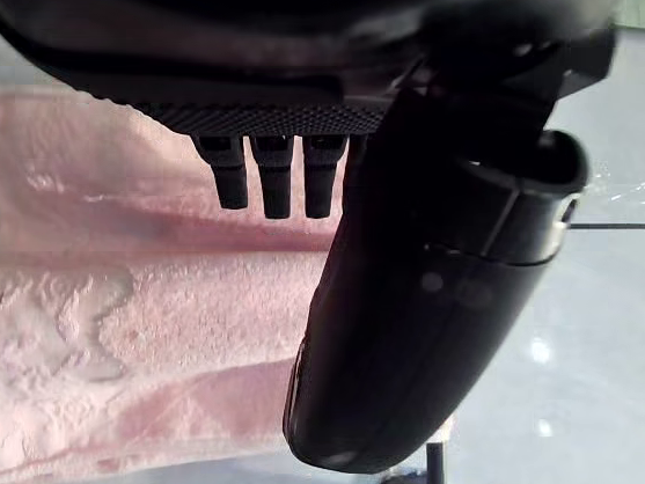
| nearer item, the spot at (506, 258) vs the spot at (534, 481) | The spot at (506, 258). |
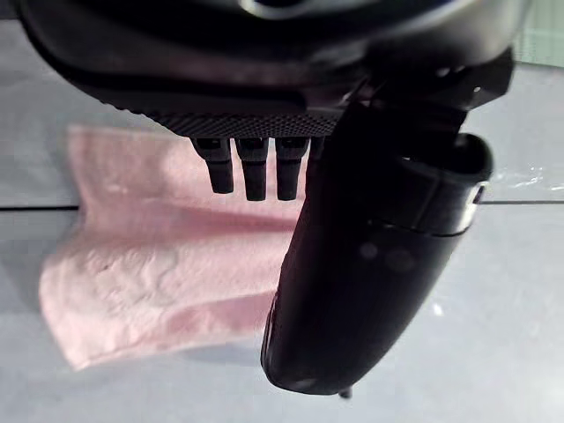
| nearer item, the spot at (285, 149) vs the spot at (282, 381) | The spot at (282, 381). |
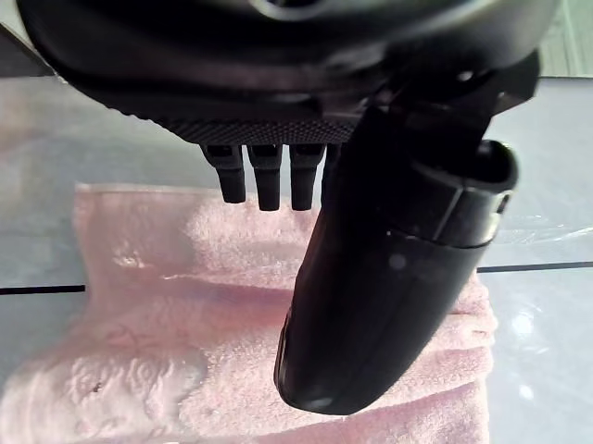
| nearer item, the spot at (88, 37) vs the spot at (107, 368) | The spot at (88, 37). |
